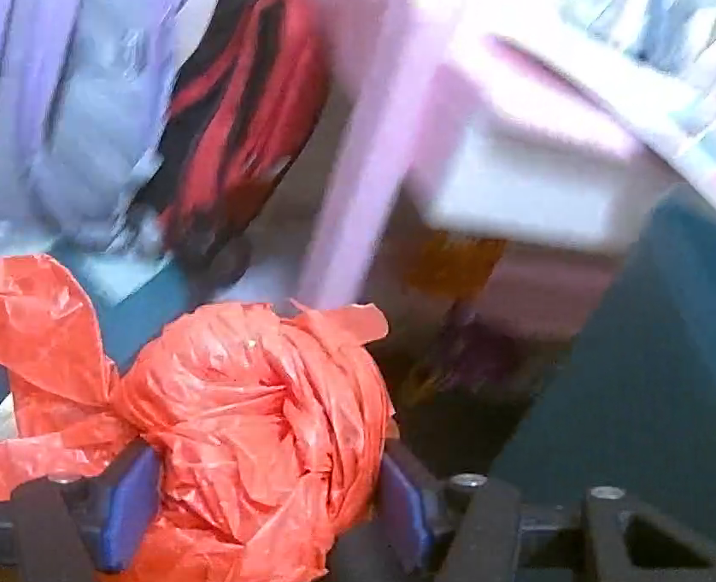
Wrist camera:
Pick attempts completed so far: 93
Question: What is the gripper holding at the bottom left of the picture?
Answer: A crumpled red-orange plastic bag

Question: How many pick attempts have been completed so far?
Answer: So far, 93 pick attempts have been completed.

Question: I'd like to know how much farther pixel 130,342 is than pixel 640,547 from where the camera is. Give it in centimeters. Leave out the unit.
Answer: 53.7

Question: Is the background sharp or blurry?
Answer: Blurry, as if from motion

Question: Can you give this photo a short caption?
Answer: Robot gripper grasping a bunched-up plastic bag

